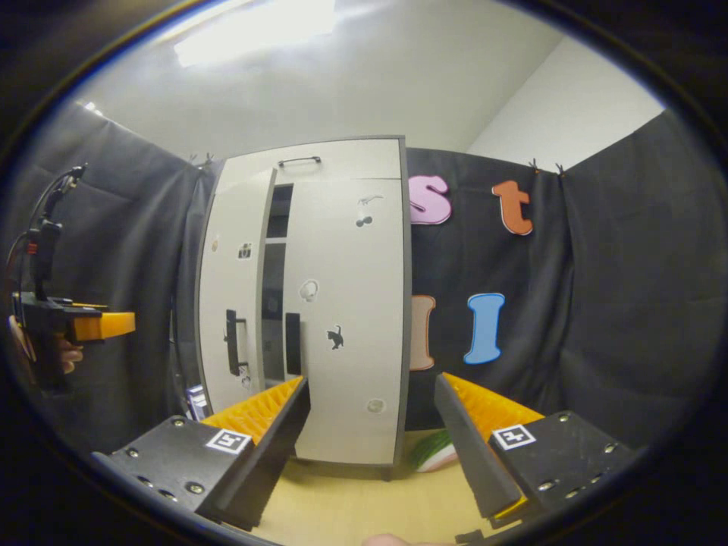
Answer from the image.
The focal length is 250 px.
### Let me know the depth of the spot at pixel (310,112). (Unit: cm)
164.5cm

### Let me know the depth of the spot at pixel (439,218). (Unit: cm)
86.5cm

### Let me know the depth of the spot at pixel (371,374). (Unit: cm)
47.5cm

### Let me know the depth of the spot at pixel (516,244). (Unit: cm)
85.4cm

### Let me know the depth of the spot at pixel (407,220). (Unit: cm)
51.3cm

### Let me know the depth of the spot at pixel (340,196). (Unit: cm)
52.3cm

